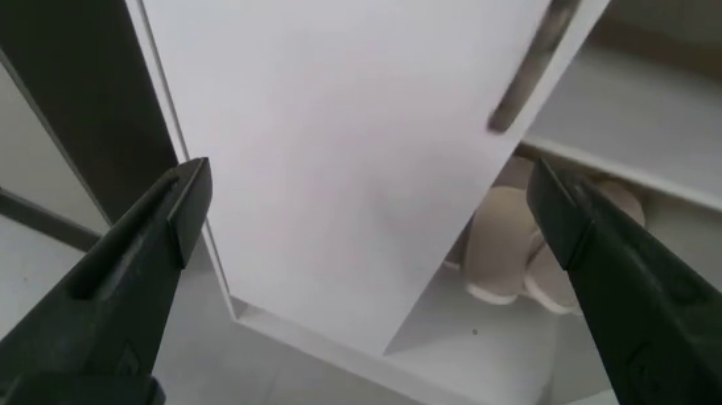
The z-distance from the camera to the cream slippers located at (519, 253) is 514 mm.
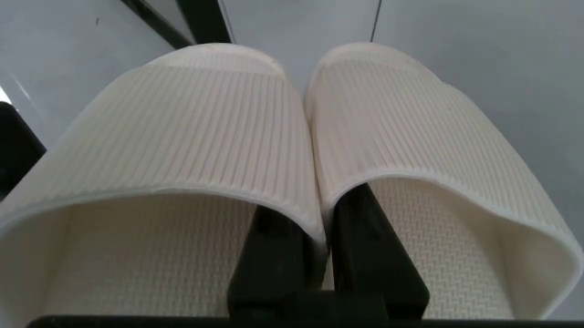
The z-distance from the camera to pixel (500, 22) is 363 mm.
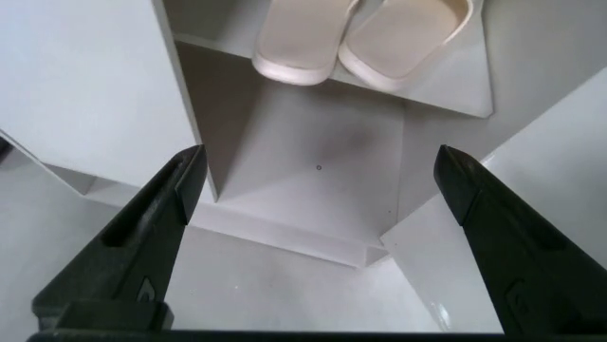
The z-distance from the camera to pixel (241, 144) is 497 mm.
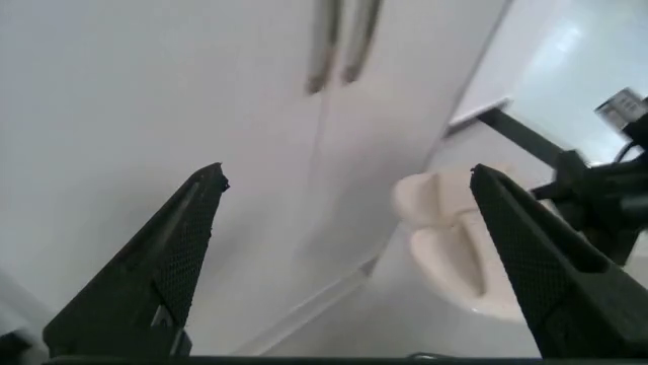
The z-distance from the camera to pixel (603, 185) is 300 mm.
